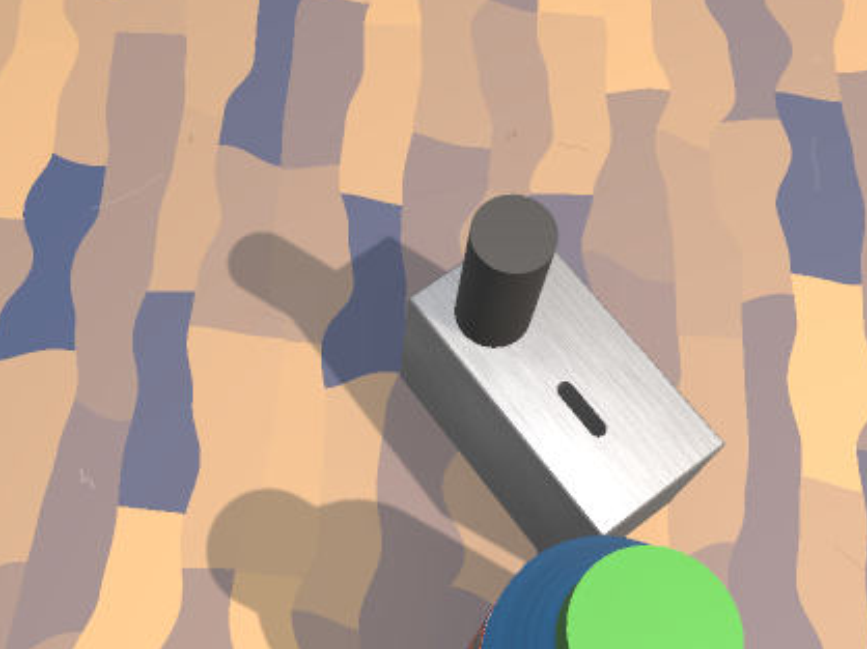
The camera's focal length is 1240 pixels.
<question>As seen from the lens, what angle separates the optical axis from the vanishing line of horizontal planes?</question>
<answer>About 68 deg</answer>
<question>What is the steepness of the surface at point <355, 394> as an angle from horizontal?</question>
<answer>About 0 deg</answer>
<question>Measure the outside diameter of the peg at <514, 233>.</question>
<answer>About 0.019 m</answer>
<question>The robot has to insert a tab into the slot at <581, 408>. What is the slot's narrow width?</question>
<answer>About 0.004 m</answer>
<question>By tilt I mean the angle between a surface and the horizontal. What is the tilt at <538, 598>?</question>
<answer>About 64 deg</answer>
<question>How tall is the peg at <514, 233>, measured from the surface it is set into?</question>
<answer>About 0.044 m</answer>
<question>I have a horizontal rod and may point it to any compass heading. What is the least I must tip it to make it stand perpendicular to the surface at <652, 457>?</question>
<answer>About 90 deg</answer>
